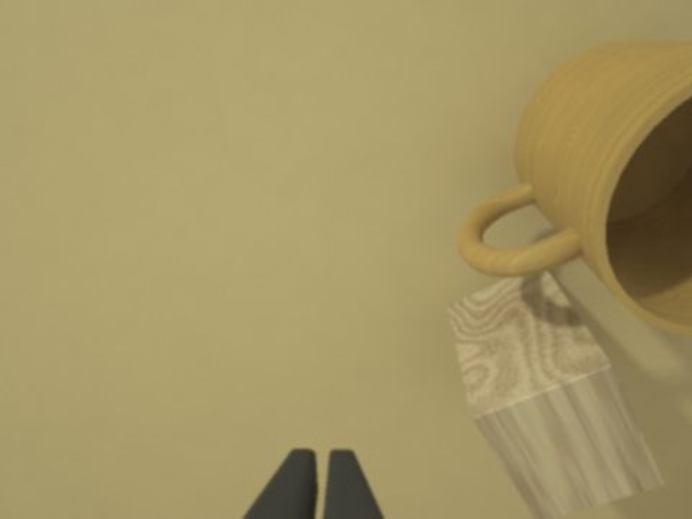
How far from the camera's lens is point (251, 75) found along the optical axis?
0.214m

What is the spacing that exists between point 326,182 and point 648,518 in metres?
0.306

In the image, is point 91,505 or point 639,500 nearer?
point 639,500

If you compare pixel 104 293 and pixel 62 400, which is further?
pixel 62 400

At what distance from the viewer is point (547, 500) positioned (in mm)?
195

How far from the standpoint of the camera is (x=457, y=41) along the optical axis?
0.662 feet

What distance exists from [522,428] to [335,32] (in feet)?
0.583

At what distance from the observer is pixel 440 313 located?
258mm

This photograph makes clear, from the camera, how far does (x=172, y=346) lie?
28.1 cm

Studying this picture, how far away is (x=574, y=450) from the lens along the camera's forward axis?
183mm

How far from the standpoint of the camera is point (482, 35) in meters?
0.200

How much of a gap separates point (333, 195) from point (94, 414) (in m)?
0.214

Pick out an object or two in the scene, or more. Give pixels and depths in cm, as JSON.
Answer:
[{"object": "block", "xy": [548, 398], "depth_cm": 17.3}, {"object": "mug", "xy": [685, 189], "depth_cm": 20.9}]

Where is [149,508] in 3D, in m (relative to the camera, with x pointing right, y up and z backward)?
(-0.139, -0.176, -0.343)

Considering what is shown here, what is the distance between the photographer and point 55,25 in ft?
0.695

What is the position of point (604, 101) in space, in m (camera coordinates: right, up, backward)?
(0.080, 0.049, -0.146)

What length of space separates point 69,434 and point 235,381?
125 millimetres
